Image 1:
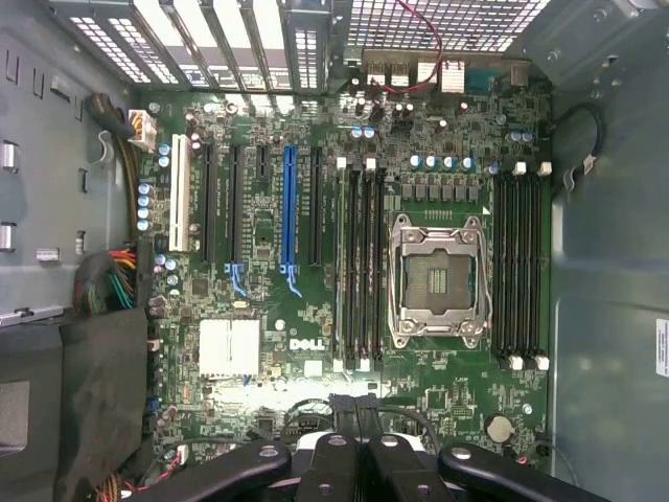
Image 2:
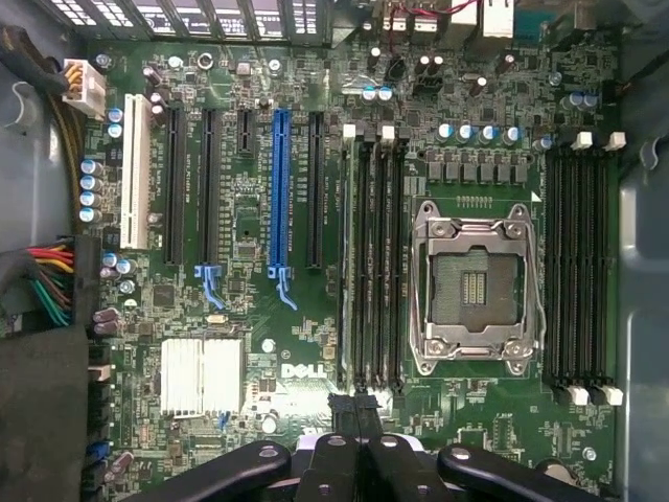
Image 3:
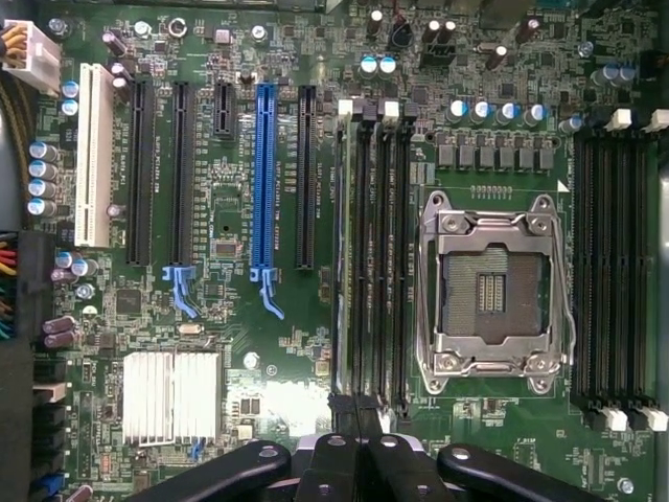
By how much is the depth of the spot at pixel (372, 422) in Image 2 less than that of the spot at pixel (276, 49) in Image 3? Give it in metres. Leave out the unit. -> 0.091
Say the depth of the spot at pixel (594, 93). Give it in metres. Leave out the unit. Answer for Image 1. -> 0.276
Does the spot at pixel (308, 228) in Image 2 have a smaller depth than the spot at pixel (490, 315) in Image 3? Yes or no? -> no
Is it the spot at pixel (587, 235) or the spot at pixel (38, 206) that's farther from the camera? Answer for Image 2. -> spot at pixel (587, 235)
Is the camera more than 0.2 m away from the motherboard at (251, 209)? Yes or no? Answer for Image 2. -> yes
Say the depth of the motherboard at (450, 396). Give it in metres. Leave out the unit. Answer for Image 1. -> 0.322
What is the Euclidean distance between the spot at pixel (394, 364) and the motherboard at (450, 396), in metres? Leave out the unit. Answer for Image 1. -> 0.051
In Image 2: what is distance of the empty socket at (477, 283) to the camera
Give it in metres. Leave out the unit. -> 0.245
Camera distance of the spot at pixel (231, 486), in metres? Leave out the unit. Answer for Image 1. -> 0.079
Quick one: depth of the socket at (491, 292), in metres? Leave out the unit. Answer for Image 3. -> 0.210
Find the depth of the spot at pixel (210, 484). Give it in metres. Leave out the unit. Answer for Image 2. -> 0.079
